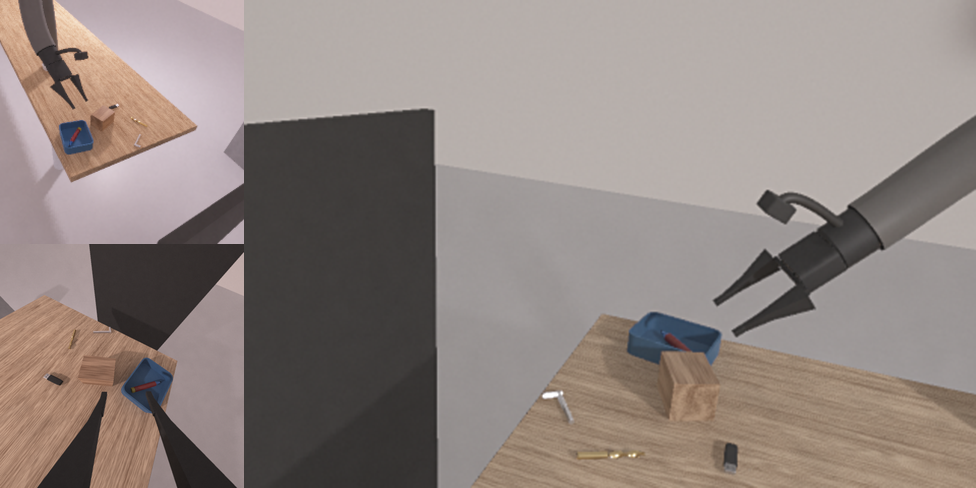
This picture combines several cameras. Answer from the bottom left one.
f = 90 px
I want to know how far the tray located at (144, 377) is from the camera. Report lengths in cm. Approx. 27.0 cm
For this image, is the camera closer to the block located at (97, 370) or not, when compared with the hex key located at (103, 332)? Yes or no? Yes
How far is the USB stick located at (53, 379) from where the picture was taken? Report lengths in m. Approx. 0.224 m
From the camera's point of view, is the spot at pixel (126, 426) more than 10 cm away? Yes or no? Yes
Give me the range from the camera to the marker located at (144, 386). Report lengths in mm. Approx. 243 mm
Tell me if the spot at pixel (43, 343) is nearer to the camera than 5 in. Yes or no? No
